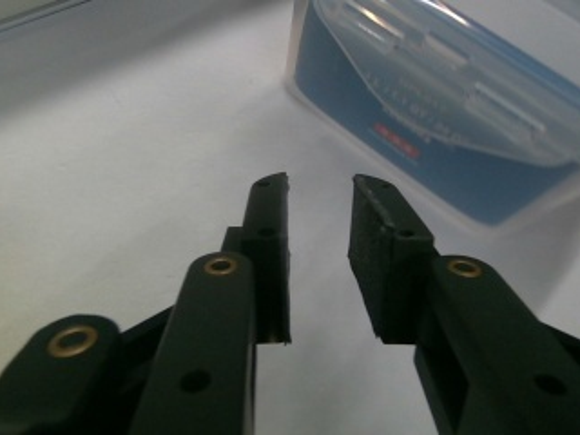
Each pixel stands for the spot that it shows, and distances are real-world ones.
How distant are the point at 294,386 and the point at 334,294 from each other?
0.105 ft

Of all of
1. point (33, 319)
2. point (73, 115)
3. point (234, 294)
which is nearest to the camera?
point (234, 294)

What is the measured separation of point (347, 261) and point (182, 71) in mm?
104

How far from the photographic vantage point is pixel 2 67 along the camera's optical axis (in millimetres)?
154

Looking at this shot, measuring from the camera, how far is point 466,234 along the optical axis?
0.150 metres

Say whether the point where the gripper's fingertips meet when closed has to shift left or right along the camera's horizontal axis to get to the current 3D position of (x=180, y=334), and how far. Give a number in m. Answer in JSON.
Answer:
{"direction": "left", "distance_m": 0.028}

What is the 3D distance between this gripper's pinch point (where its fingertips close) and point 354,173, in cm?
5.0

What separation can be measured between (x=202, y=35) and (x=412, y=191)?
11.5cm

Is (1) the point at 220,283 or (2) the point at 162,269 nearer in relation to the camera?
(1) the point at 220,283

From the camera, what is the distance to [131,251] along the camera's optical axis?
5.10 inches

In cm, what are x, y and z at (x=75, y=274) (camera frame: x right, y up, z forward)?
(-6.8, -1.8, 12.4)

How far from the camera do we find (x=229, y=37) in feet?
0.582

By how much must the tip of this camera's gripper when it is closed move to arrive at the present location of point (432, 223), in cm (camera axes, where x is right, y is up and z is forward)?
(4.3, 0.0, 3.8)

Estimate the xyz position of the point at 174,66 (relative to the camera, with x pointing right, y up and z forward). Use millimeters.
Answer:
(-49, 64, 166)

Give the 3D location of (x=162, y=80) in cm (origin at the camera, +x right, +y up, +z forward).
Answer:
(-5.2, 5.6, 16.2)

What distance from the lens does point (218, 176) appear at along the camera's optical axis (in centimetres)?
14.6

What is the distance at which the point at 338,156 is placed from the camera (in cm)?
15.7

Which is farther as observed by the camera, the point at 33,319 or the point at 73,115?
the point at 73,115

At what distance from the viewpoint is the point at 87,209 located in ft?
0.439

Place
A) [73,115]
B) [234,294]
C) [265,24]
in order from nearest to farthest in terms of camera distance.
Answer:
[234,294] → [73,115] → [265,24]

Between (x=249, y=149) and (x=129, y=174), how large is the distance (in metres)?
0.045

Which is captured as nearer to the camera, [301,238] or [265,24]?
[301,238]

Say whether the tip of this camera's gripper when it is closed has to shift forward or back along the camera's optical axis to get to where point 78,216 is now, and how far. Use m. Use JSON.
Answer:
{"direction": "forward", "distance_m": 0.021}

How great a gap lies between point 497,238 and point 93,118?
0.162 m

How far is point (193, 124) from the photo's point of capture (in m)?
0.155

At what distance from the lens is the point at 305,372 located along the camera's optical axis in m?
0.120
